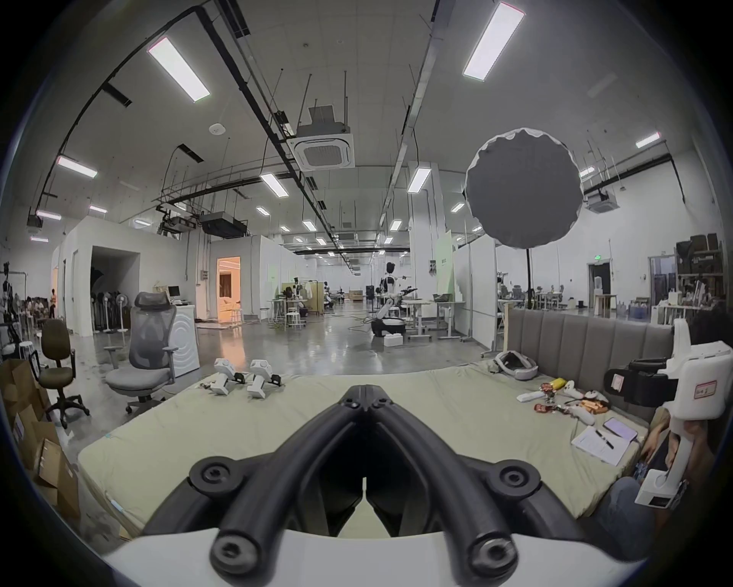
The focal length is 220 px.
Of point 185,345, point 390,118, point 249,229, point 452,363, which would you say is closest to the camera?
point 185,345

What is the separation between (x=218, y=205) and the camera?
5910 mm

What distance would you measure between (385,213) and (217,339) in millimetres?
6719

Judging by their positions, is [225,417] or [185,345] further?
[185,345]

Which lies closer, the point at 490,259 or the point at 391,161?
the point at 490,259

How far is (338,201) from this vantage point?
8.125m

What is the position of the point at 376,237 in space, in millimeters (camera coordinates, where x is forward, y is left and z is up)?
(7905, -362, 2126)

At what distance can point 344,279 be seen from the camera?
7.553 m

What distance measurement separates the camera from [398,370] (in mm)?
2600

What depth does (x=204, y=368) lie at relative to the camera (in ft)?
7.385

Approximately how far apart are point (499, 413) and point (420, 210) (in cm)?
662.8

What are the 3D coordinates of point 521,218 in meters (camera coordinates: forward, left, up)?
(1.137, -1.023, 0.505)

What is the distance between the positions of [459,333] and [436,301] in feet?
2.922

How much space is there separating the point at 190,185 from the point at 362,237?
6757mm

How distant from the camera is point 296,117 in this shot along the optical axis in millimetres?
3914

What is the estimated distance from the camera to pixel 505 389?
2.805 ft

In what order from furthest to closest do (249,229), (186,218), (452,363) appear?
1. (249,229)
2. (186,218)
3. (452,363)

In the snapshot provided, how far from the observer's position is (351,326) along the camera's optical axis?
18.661 ft

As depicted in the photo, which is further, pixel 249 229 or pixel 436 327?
pixel 249 229

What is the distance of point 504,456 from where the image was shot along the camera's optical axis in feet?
1.438

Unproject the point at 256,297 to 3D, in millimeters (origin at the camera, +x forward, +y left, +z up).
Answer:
(6536, 3611, -110)

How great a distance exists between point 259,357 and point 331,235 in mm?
5553

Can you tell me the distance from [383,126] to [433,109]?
1382 mm
